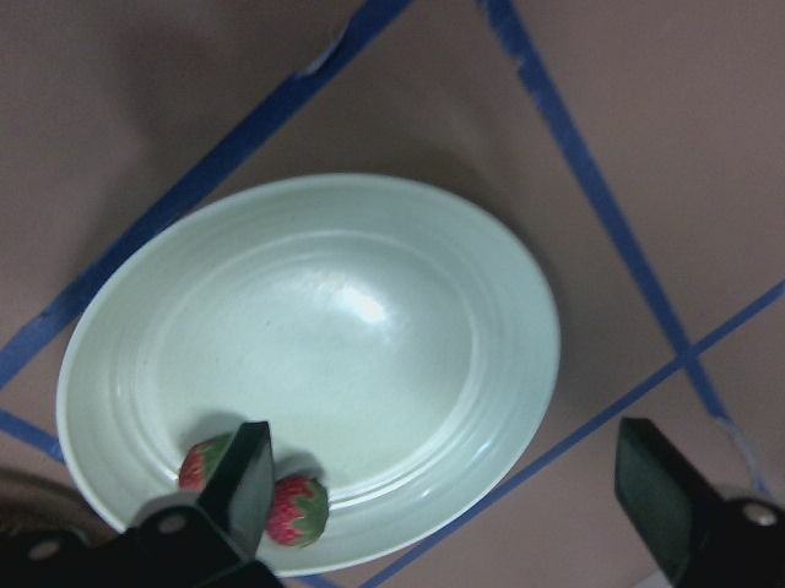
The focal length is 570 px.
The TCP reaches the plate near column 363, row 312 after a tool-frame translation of 2.9 cm left, 1.5 cm up and 7.6 cm forward.
